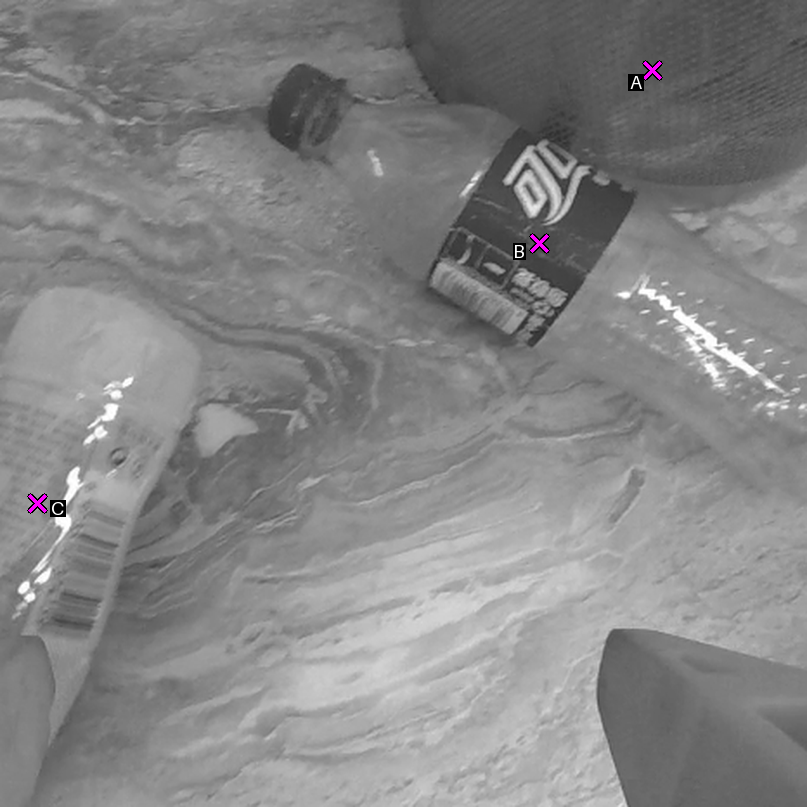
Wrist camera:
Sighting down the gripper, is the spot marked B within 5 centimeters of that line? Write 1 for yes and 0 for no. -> 0
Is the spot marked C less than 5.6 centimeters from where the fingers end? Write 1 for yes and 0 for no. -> 0
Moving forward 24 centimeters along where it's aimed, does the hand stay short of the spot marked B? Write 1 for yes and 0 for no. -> 0
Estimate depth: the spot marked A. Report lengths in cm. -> 22.8
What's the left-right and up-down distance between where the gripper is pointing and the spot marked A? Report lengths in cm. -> right 11.2 / up 8.0
